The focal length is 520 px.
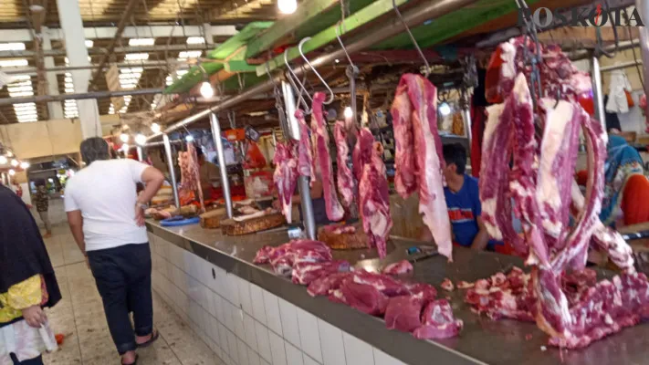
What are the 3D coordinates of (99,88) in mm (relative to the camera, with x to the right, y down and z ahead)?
(-8095, -3359, 18734)

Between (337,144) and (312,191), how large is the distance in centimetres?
129

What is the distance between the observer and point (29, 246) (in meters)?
3.50

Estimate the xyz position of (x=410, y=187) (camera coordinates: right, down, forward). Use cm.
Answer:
(39, 2, 237)

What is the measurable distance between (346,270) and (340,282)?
32 centimetres

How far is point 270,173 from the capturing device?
23.1 ft

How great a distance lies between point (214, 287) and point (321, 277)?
190 centimetres

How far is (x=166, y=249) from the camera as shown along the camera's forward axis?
601 cm

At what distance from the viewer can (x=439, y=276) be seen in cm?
258

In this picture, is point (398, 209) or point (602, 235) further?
point (398, 209)

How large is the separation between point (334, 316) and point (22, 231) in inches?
93.7

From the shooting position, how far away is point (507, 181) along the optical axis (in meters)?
1.80

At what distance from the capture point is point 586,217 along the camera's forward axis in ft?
5.54

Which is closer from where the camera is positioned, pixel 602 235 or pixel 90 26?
pixel 602 235

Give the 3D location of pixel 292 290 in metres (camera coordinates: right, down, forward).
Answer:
(-0.17, 0.58, 2.81)

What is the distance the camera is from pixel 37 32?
38.5 feet

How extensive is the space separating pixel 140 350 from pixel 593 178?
15.7ft

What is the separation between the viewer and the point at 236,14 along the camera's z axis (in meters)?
11.8

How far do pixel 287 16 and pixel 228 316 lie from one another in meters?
2.39

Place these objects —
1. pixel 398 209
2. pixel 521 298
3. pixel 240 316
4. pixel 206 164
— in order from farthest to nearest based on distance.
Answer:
pixel 206 164
pixel 398 209
pixel 240 316
pixel 521 298

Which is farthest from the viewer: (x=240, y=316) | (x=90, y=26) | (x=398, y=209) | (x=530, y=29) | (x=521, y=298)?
(x=90, y=26)

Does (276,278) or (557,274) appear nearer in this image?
(557,274)

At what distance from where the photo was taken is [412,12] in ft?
6.83
